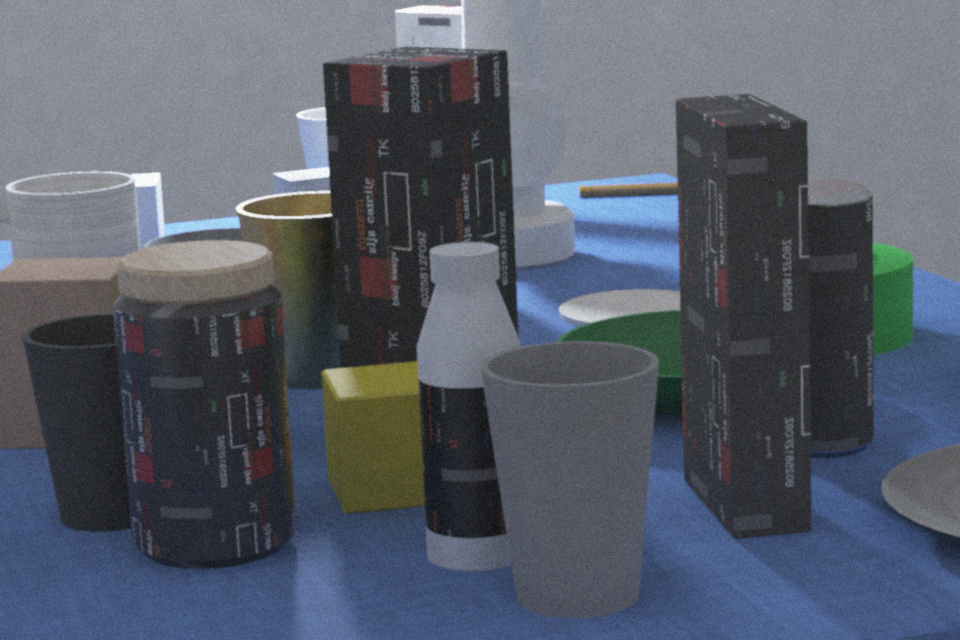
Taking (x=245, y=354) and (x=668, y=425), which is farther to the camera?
(x=668, y=425)

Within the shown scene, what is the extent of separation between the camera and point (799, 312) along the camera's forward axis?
1041 millimetres

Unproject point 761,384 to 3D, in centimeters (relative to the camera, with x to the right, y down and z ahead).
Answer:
(12.5, 2.9, 104.6)

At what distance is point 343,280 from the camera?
124.0cm

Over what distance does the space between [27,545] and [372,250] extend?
246mm

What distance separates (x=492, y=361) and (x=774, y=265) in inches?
5.52

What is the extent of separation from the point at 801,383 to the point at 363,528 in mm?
216

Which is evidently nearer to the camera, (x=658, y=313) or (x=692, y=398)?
(x=692, y=398)

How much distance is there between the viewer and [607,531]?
37.87 inches

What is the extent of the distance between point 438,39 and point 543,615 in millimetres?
895

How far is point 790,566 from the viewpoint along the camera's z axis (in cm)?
102.3

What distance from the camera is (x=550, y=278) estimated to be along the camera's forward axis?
1.611 meters

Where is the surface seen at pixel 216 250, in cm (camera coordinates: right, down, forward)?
(-11.9, -3.1, 105.9)

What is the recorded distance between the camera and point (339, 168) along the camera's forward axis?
1.225 m

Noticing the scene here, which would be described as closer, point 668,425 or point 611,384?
point 611,384

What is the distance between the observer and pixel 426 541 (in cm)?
107.6

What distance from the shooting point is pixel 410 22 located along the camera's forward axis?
1.815 m
